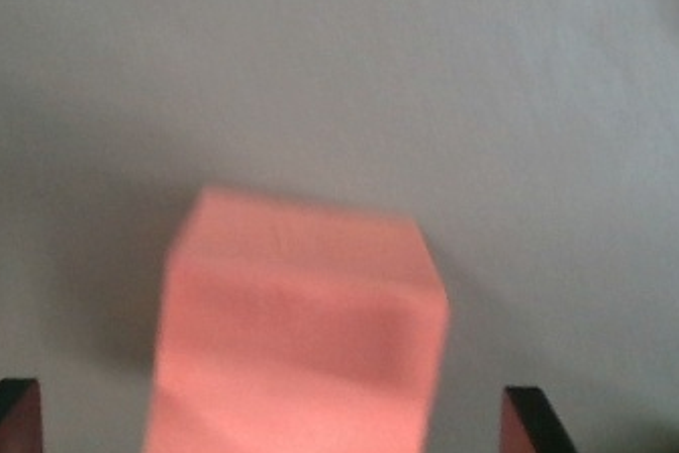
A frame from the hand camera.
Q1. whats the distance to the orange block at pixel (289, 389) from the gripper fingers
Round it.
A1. 1 centimetre

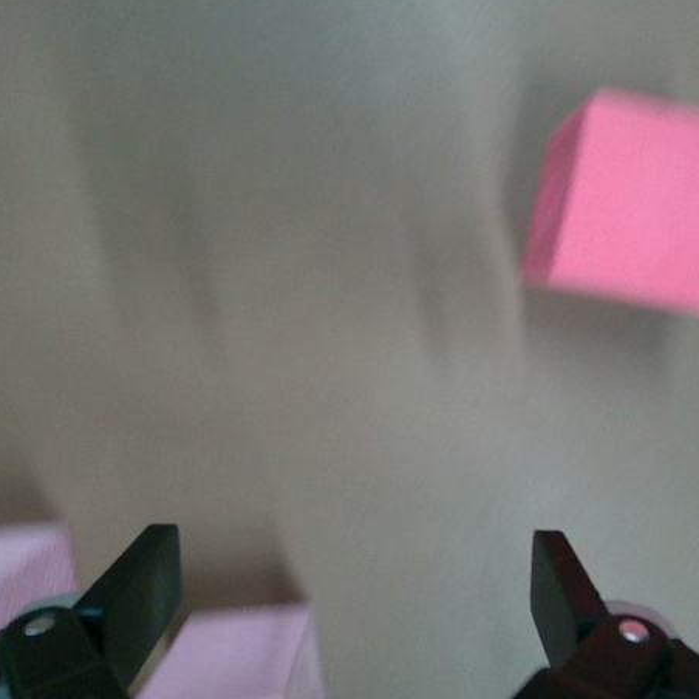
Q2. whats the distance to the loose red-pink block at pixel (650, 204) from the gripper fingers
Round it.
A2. 14 centimetres

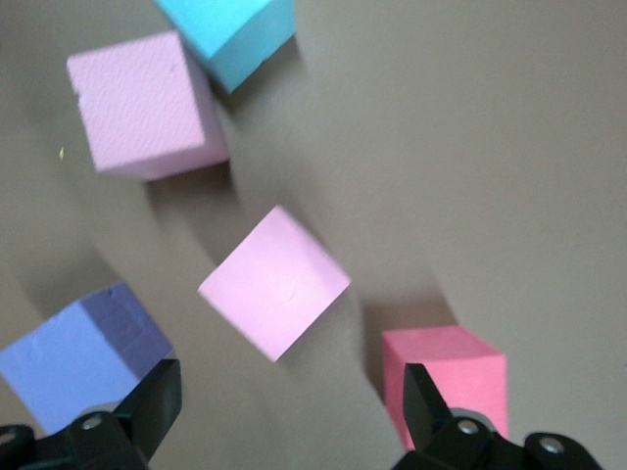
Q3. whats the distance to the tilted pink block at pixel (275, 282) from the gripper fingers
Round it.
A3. 6 centimetres

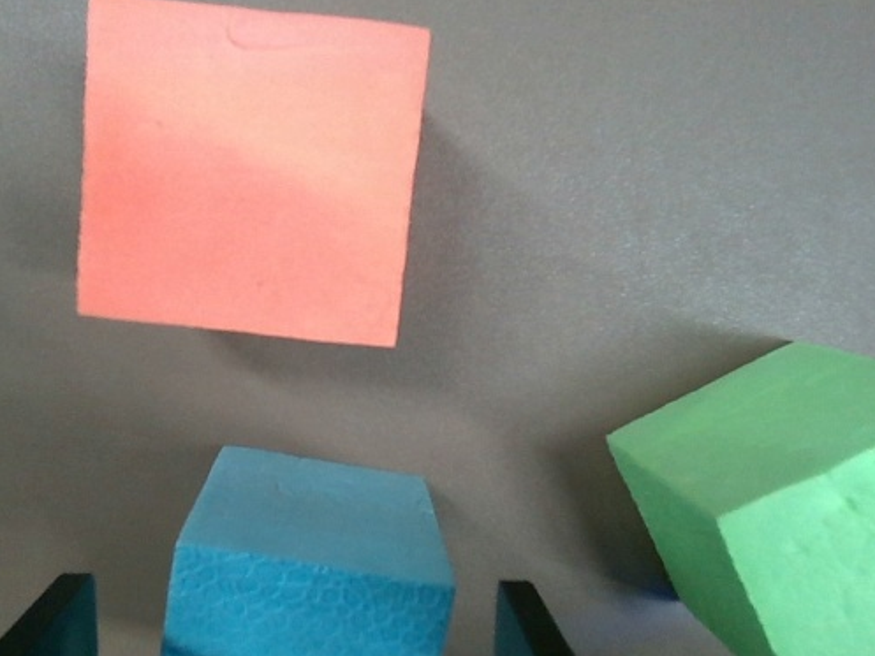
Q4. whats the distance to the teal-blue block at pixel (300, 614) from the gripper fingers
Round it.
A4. 3 centimetres

